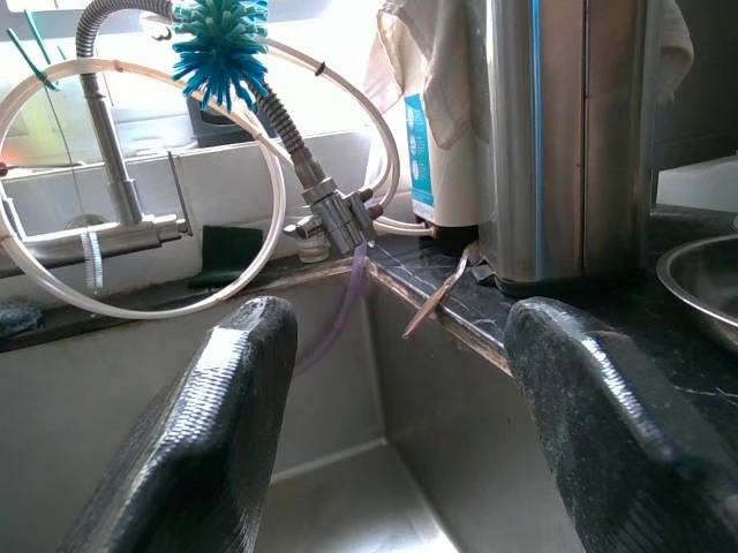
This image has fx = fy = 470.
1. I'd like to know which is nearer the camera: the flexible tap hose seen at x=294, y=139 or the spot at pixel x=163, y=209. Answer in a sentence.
Out of the flexible tap hose seen at x=294, y=139 and the spot at pixel x=163, y=209, closest to the camera is the flexible tap hose seen at x=294, y=139.
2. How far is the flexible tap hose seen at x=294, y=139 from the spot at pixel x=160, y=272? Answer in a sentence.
The straight-line distance between the flexible tap hose seen at x=294, y=139 and the spot at pixel x=160, y=272 is 0.241 metres.
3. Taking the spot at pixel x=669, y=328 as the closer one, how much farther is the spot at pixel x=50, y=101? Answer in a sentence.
The depth of the spot at pixel x=50, y=101 minus the depth of the spot at pixel x=669, y=328 comes out to 0.133 metres.
